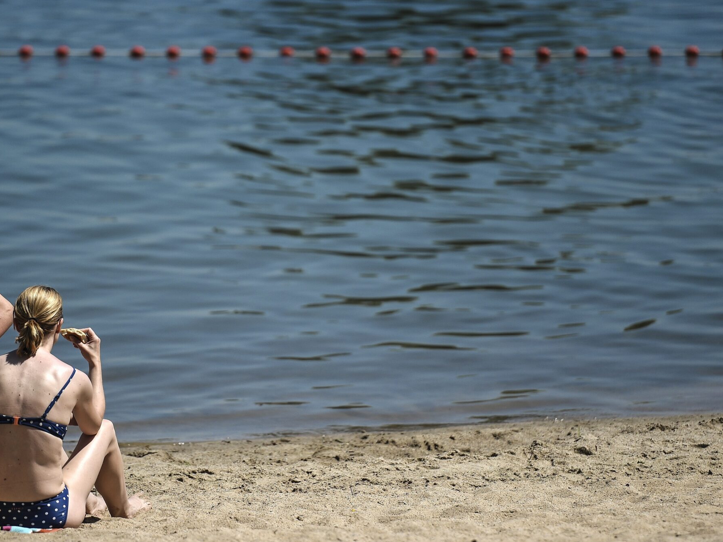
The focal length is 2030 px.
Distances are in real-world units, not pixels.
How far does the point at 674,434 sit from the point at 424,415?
2.11 meters

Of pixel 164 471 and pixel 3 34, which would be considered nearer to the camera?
pixel 164 471

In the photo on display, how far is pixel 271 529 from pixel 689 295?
9.48 m

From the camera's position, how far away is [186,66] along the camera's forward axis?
127 feet

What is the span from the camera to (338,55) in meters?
40.2

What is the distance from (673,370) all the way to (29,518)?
744 cm

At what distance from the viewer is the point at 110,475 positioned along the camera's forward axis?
980 cm

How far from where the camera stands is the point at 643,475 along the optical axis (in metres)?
11.2

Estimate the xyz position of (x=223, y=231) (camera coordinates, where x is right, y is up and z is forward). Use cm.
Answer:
(-149, 43, 2187)

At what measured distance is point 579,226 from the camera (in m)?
21.9

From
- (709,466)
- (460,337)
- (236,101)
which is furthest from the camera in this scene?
(236,101)

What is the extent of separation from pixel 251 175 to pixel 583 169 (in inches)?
166

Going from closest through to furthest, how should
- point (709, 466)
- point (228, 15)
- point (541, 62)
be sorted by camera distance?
1. point (709, 466)
2. point (541, 62)
3. point (228, 15)

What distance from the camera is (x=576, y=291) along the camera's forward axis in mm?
18537

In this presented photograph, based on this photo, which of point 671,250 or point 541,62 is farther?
point 541,62

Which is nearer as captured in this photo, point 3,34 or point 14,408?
point 14,408

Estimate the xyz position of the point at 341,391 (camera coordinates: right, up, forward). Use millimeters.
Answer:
(-145, -880, 14915)

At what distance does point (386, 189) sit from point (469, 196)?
1.14 m

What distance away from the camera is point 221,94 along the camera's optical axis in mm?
34051

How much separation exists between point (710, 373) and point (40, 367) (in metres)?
7.57

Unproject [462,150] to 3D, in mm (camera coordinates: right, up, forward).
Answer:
(1359, 1627, 27496)

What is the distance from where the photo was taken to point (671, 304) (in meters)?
17.9

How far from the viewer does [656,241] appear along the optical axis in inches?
825
